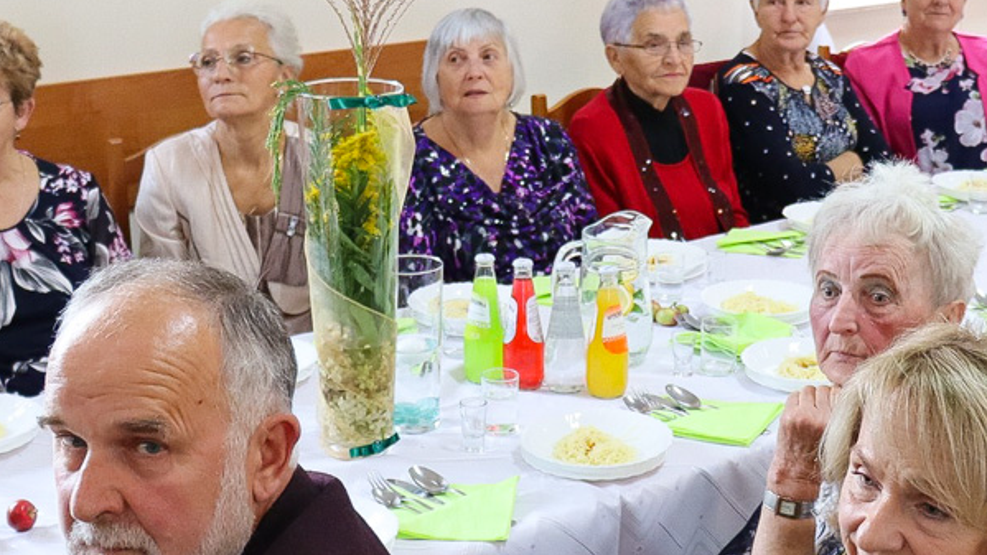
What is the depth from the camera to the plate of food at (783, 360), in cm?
269.7
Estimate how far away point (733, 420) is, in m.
2.492
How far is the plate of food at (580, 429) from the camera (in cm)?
235.5
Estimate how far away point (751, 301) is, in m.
3.043
